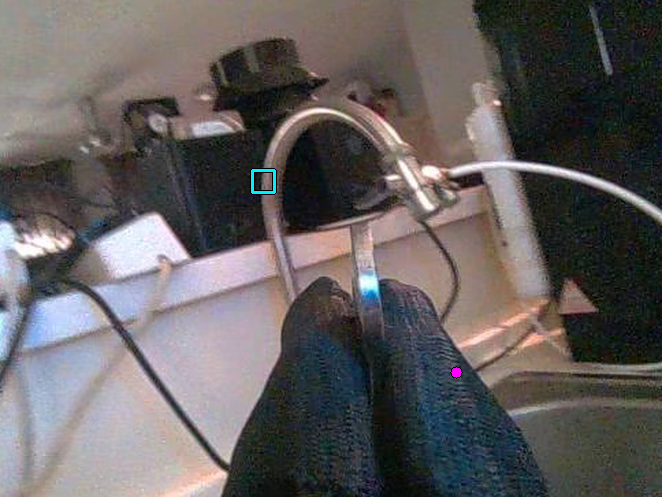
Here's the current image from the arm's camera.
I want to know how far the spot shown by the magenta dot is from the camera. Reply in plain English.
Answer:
From the lens, the spot shown by the magenta dot is about 6.9 cm away.
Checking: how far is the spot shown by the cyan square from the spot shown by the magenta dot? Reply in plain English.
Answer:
Taking depth into account, the spot shown by the cyan square and the spot shown by the magenta dot are 44.2 cm apart.
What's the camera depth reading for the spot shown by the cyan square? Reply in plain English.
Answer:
By my estimate, the spot shown by the cyan square is 49.8 cm from the camera.
